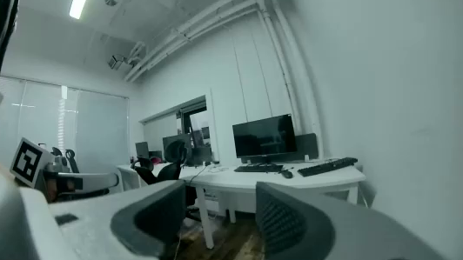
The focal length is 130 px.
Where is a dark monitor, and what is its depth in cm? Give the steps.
Pixel: (268, 136)
Endpoints: (235, 142), (294, 132)
Size in the image = sqrt((294 - 235)^2 + (142 - 132)^2) = 60 px
Actual size: about 59.7 cm
Depth = focal length * actual size / size in the image = 130 * 59.7 / 60 = 129.3 cm
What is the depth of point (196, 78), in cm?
207.6
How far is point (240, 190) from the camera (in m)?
0.850
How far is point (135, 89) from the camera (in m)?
2.929
